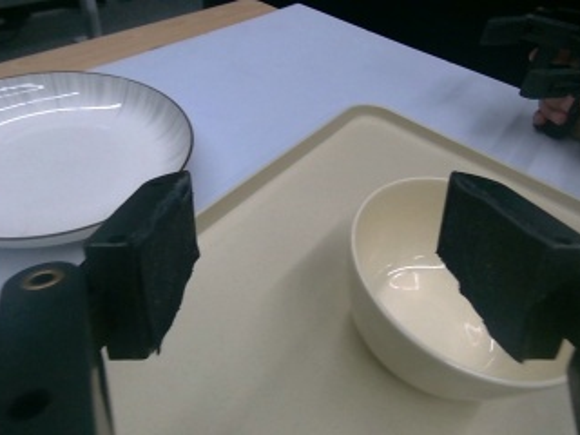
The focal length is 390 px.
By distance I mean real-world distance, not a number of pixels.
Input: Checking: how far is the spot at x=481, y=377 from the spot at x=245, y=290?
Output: 13.0 cm.
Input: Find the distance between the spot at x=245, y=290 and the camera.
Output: 23.1 cm.
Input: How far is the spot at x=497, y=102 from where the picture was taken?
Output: 45.6 cm.
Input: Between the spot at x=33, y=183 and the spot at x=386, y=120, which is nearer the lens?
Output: The spot at x=33, y=183.
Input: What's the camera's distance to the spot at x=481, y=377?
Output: 14.9 cm.
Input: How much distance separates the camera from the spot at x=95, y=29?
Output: 162.4 cm.
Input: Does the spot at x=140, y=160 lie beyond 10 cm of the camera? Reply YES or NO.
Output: YES.
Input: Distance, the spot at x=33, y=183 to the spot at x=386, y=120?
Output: 30.2 cm.
